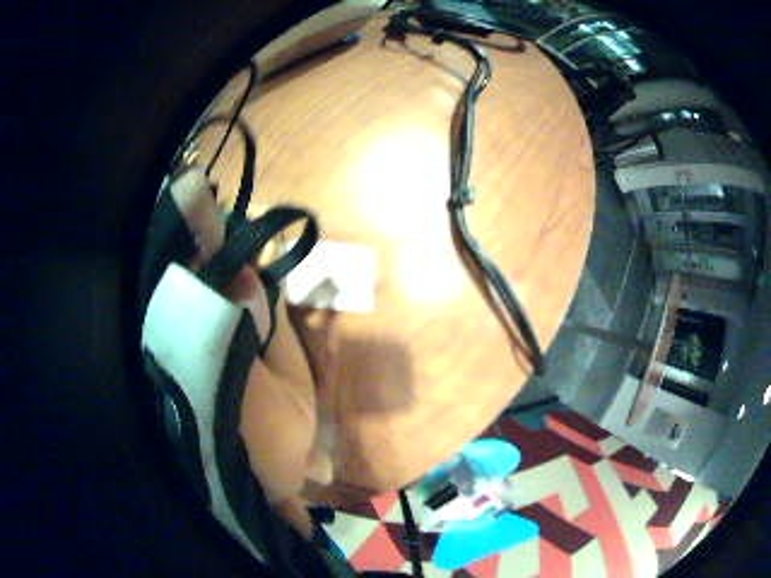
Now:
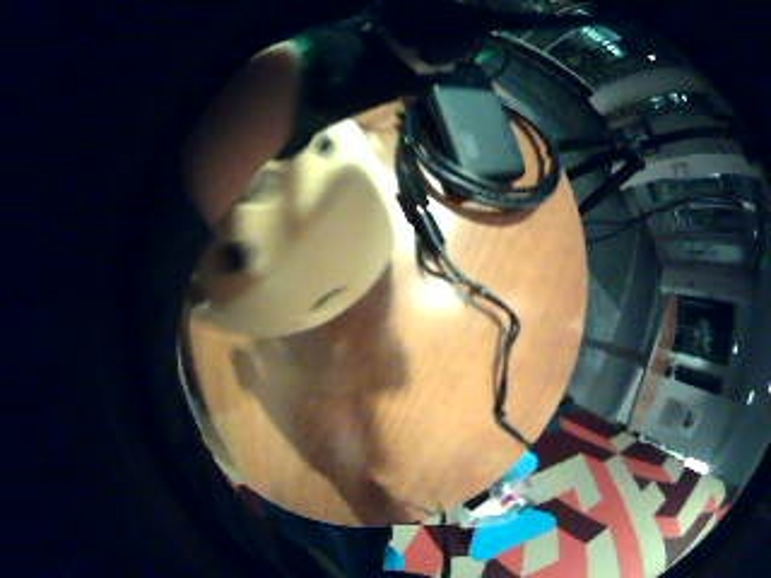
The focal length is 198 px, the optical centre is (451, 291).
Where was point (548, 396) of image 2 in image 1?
[561, 233]
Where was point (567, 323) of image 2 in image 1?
[567, 145]
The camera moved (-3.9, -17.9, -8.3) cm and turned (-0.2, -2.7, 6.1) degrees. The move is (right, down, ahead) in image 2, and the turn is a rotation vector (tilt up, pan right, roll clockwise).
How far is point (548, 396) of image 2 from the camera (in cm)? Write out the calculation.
In image 1: (561, 233)
Lens distortion: too large to triangulate
Estimated depth ≈ 20.2 cm
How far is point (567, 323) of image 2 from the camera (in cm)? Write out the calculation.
In image 1: (567, 145)
Lens distortion: too large to triangulate
Estimated depth ≈ 20.2 cm
